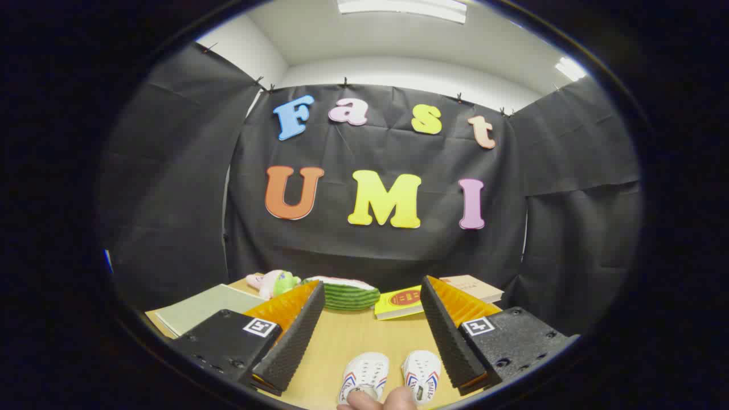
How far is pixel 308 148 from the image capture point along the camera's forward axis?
2.938 ft

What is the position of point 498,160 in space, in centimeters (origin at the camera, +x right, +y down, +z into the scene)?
(78.7, -32.3, 88.0)

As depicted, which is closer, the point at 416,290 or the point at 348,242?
the point at 416,290

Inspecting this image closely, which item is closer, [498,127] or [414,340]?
[414,340]

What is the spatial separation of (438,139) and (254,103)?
126.6cm

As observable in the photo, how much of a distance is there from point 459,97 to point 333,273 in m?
1.502

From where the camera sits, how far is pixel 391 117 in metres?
0.909

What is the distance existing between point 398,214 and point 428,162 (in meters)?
0.351

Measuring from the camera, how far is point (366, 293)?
1.898ft

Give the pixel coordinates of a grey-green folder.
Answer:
(199,307)

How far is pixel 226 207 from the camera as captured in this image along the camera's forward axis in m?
0.846

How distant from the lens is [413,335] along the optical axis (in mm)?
419

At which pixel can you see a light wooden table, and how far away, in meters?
[352, 336], 0.413 meters

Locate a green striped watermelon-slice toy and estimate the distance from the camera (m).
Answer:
[344, 293], 0.555 m

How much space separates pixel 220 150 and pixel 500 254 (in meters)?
1.761

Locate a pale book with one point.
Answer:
[475,286]

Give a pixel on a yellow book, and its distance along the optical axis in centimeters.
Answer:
[398,302], 57.6 centimeters

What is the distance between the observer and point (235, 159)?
2.772ft

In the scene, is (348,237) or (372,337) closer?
(372,337)

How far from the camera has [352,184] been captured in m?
0.883

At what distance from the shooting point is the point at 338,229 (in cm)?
86.4

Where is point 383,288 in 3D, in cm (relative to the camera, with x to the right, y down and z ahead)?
(7.0, 47.1, 84.1)
